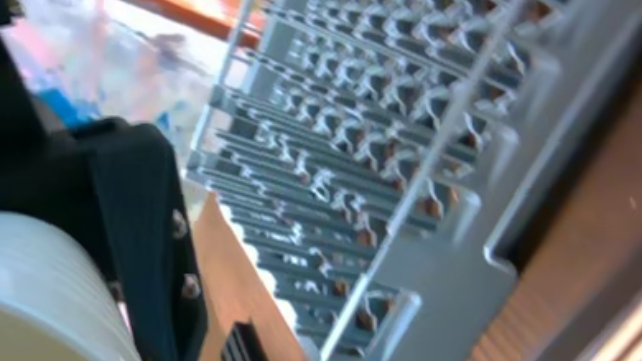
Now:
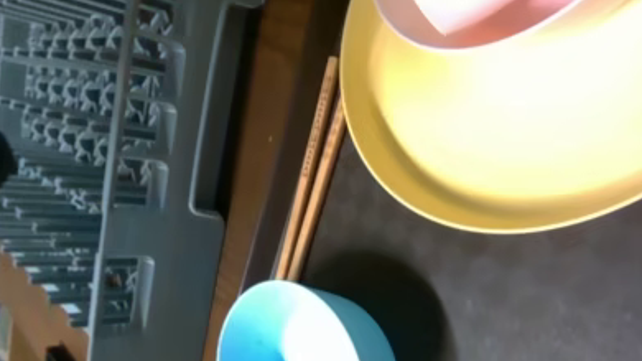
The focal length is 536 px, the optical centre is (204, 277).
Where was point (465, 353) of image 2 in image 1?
out of view
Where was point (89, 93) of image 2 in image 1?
[373, 79]
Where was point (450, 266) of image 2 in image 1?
out of view
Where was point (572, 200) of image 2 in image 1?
out of view
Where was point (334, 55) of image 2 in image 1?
out of view
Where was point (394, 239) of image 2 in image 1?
out of view
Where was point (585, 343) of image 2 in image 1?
out of view
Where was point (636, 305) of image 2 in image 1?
out of view
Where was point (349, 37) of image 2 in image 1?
out of view
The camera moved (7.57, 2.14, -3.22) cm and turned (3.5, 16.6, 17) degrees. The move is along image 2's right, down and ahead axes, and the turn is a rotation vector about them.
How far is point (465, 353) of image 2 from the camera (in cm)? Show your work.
In image 1: out of view, so can't triangulate
Depth by eye ≈ 26.3 cm
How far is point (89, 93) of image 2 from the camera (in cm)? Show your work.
In image 1: (373, 79)
Lens distortion: small
Corrected for the turn = (373, 79) rotated by (-3.5, -16.6, -17) degrees = (157, 105)
Parallax in x = 157 - 89 = 68 px
Pixels from centre = 157 - 204 = -47 px
Depth = (focal length · move right - pixels from centre · move ahead) / parallax = (536 · 7.57 - (-47) · (-3.22)) / 68 = (4057.52 - 151.34) / 68 = 3906.18 / 68 = 57.4 cm
